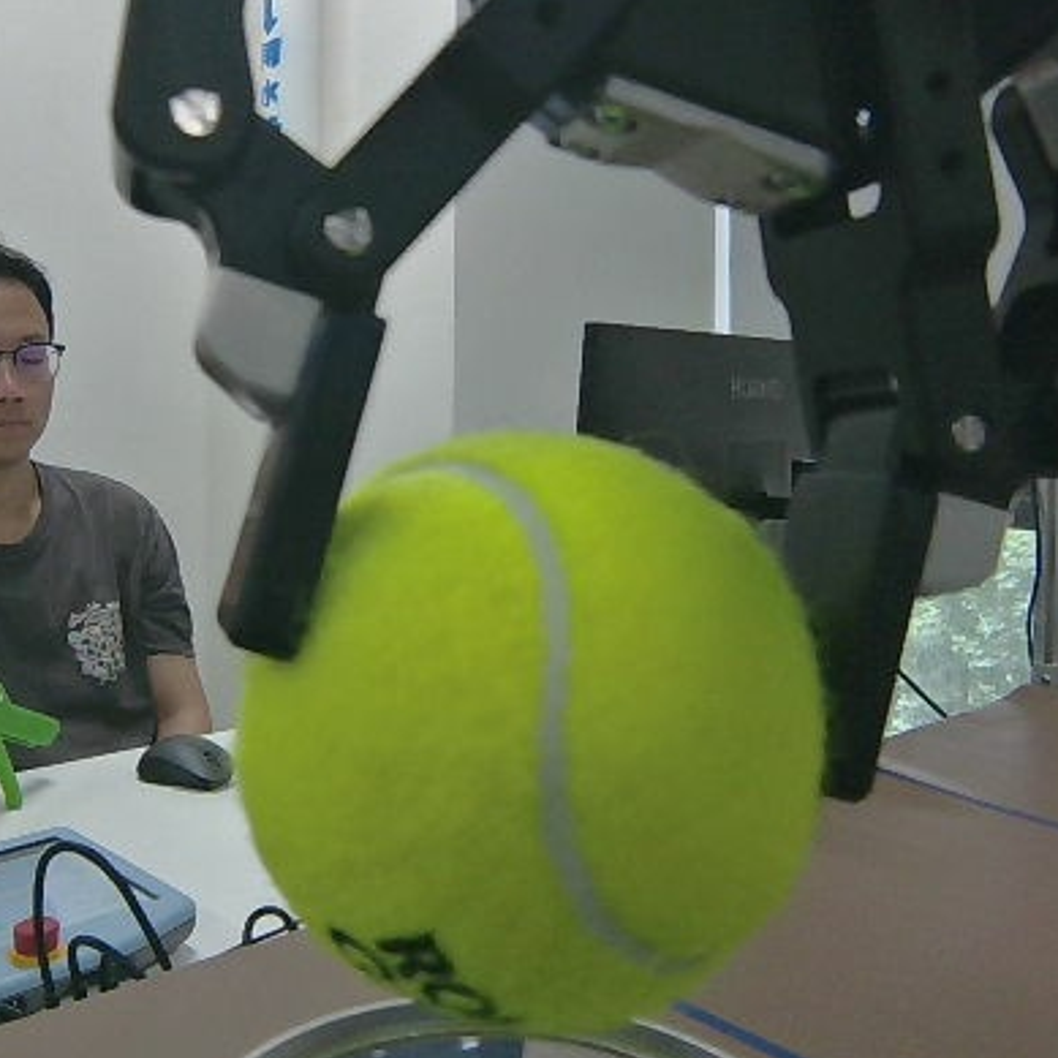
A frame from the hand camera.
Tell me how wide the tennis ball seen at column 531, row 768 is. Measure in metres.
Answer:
About 0.061 metres
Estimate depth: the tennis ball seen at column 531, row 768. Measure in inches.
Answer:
About 4.9 inches
